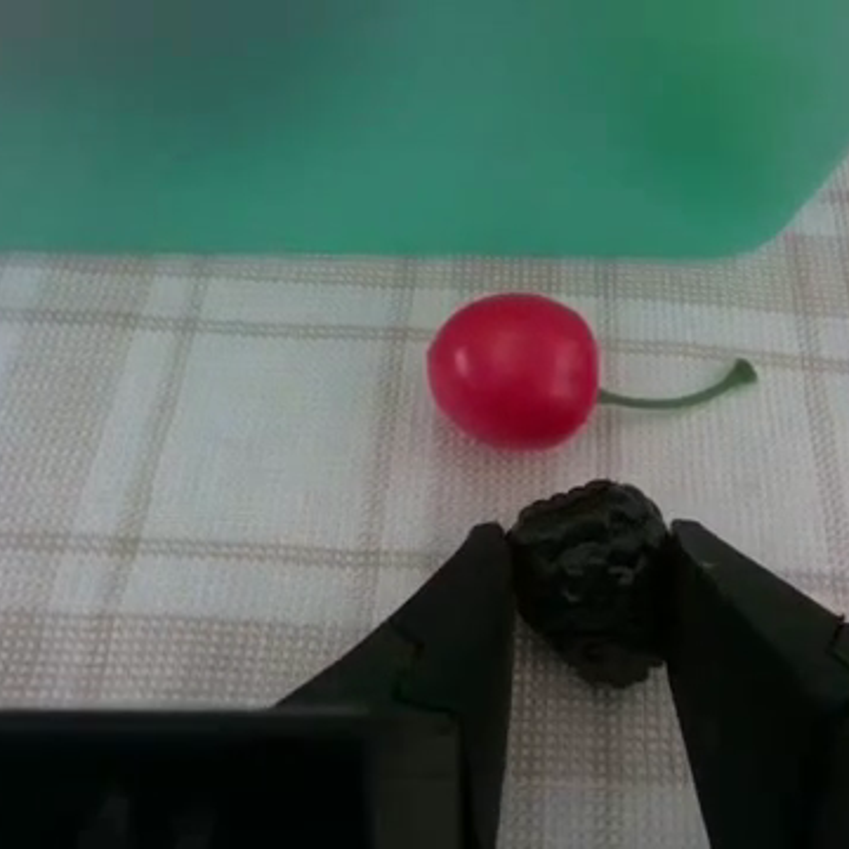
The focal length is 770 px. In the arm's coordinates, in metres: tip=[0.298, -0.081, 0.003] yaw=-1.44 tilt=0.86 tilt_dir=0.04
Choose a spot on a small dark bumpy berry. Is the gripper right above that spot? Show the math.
Small dark bumpy berry: at (590, 574)
Where the gripper would land: (570, 565)
Gap right in the picture ~ 0.000 m
Gap up in the picture ~ -0.004 m
Picture right, in the arm's axes = (cos(yaw), sin(yaw)) = (cos(-1.44), sin(-1.44)) = (0.130, -0.991)
Picture up, in the arm's axes = (-sin(yaw), cos(yaw)) = (0.991, 0.130)
Move = gap right * picture right + gap up * picture up = 0.000 * (0.130, -0.991) + (-0.004) * (0.991, 0.130) = (-0.004, -0.001) m
Target = tip + move = (0.298, -0.081) + (-0.004, -0.001) = (0.294, -0.082) m
Distance to move = sqrt((-0.004)**2 + (-0.001)**2) = 0.004 m
Lined up (within 0.02 m)? 0.004 < 0.02, so yes
